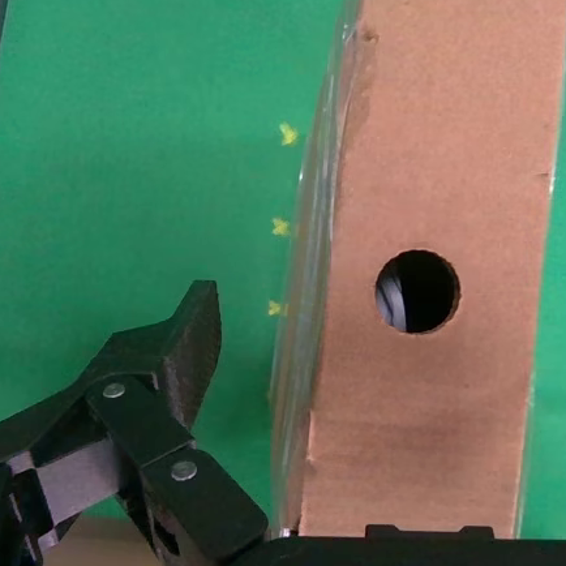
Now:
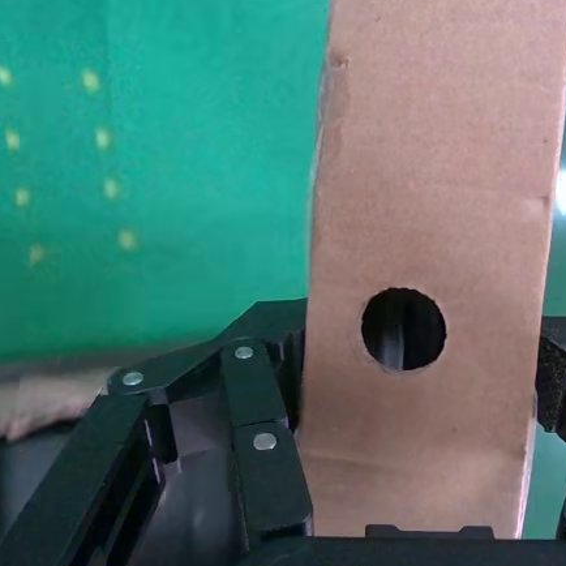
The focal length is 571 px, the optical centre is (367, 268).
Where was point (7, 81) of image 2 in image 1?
[284, 150]
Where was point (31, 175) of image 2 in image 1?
[289, 284]
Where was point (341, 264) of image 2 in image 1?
moved
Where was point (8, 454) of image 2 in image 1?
out of view
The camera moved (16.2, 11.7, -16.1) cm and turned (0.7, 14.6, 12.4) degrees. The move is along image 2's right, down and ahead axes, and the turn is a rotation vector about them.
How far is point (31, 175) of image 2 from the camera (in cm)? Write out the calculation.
In image 1: (289, 284)
Lens distortion: small
Without the rotation = (289, 284) rotated by (-0.7, -14.6, -12.4) degrees = (140, 326)
Parallax in y = 326 - 175 = 151 px
Pixels from centre = 326 - 268 = 58 px
Depth = (focal length * move down - pixels from centre * move ahead) / parallax = (571 * 11.7 - 58 * (-16.1)) / 151 = (6680.7 - (-933.8)) / 151 = 7614.5 / 151 = 50.4 cm
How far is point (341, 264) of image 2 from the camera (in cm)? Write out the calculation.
In image 1: it moved, so can't triangulate
Depth by eye ~ 12.1 cm
